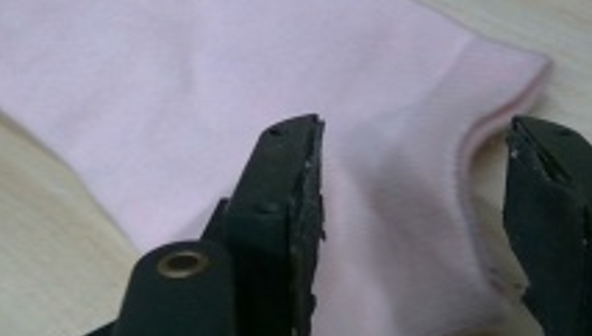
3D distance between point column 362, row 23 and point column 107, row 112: 65 millimetres
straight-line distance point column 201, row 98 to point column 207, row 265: 82 millimetres
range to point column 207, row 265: 70 millimetres
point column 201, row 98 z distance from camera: 146 millimetres
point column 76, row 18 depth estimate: 162 millimetres
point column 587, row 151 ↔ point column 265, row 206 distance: 46 millimetres
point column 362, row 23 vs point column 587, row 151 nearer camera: Point column 587, row 151
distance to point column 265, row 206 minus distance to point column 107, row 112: -77 millimetres
